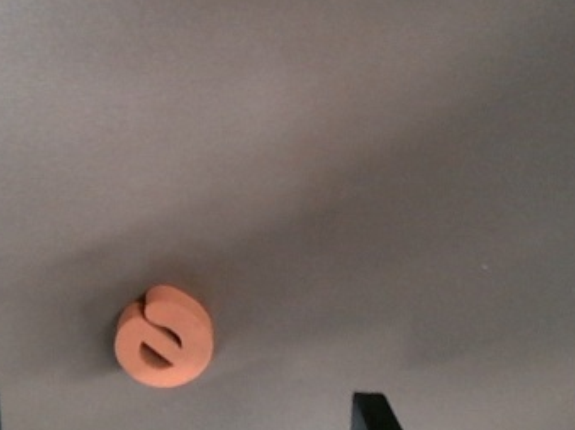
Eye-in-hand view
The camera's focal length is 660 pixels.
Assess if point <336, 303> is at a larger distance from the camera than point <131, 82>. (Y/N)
Y
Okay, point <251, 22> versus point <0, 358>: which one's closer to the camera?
Point <251, 22>
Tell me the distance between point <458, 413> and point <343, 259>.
Approx. 63mm
